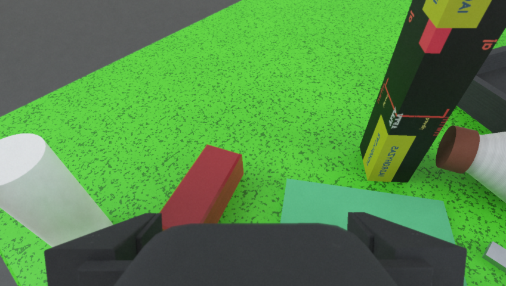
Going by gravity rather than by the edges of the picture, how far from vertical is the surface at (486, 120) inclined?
About 0 deg
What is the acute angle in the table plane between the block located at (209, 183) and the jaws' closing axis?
About 68 deg
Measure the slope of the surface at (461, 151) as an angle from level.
About 51 deg
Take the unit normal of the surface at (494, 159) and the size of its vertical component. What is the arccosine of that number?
About 55 deg
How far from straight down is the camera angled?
About 43 deg
